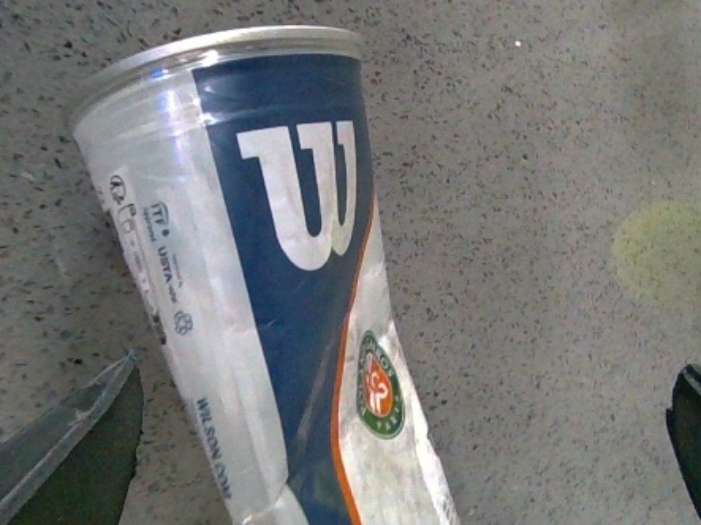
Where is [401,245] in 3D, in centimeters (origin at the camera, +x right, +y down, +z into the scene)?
(1.9, -0.6, 24.0)

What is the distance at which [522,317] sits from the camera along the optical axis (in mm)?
278

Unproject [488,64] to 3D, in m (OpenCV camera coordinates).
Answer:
(0.059, -0.085, 0.266)

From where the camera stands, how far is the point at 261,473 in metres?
0.120

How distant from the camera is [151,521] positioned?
18.7cm

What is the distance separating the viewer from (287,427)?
0.399 feet

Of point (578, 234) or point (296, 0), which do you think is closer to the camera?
point (296, 0)

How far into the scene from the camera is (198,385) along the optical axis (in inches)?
4.65

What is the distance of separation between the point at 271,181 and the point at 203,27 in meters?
0.101

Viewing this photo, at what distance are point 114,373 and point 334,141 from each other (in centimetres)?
6.1

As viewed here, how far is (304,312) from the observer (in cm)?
12.3

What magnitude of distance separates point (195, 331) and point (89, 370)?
77 millimetres

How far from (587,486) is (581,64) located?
20.3 centimetres

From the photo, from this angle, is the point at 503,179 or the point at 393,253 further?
the point at 503,179

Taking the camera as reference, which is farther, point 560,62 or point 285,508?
point 560,62

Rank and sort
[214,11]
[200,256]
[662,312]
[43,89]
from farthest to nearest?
[662,312] → [214,11] → [43,89] → [200,256]

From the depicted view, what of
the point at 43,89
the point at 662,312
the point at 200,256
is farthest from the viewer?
the point at 662,312

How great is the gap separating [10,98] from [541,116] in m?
0.216

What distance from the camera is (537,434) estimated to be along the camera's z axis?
283mm

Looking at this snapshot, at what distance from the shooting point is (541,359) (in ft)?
0.936

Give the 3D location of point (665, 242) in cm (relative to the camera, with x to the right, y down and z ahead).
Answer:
(17.1, -1.1, 34.2)

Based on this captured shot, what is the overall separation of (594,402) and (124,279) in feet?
0.756

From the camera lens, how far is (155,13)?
0.609 feet
